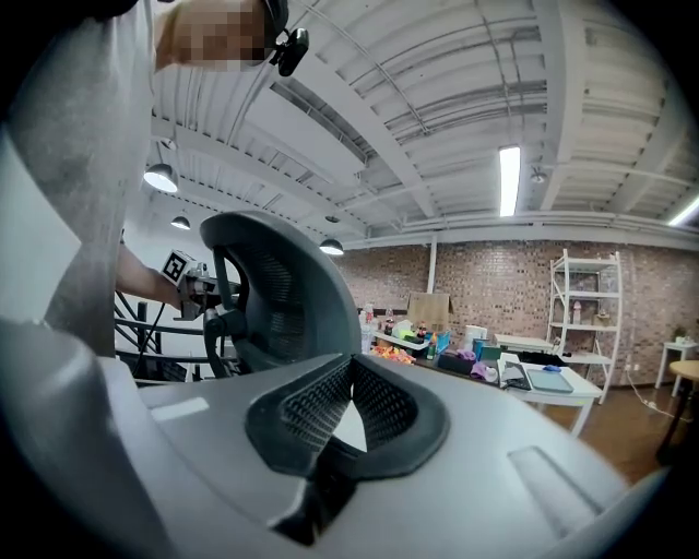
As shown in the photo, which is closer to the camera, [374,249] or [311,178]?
[311,178]

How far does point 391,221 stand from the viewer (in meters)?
3.458

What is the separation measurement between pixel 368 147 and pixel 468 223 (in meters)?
2.083

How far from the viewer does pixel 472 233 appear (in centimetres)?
263.9

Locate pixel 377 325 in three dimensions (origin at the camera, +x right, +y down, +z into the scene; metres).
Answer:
(0.231, 0.438, 1.389)

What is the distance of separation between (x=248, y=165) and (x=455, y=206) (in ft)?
12.231

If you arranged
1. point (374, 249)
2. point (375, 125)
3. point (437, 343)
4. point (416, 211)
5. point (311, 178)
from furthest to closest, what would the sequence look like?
point (374, 249), point (416, 211), point (311, 178), point (375, 125), point (437, 343)

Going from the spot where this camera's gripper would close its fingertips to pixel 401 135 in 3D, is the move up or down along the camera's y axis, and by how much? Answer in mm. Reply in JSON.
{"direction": "up", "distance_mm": 1712}

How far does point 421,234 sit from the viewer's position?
3281 mm

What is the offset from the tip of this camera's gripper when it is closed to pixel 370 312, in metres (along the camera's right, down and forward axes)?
(0.188, 0.286, 1.362)

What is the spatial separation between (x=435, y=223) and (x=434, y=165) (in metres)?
1.130

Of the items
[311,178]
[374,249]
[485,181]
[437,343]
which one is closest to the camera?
[437,343]

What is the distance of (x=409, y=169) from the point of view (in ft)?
6.521

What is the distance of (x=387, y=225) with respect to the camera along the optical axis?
4.167 meters

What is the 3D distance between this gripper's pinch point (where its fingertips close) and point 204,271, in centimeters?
40.7

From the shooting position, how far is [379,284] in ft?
12.946

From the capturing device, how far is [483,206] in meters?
2.441

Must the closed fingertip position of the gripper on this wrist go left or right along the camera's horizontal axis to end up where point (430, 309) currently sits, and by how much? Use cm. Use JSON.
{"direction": "right", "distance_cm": 61.4}

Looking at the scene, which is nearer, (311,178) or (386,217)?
(311,178)

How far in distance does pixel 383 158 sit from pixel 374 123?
0.415m

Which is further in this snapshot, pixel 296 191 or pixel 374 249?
pixel 374 249

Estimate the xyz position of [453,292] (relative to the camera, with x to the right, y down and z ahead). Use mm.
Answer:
(1888, 304, 2739)

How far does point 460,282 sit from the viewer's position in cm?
268.7

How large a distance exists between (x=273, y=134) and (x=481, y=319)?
3.987 metres

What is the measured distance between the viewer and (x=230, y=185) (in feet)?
9.737

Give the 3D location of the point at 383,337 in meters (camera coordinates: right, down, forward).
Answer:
(0.236, 0.445, 1.123)

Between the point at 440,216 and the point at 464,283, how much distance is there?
1.396m
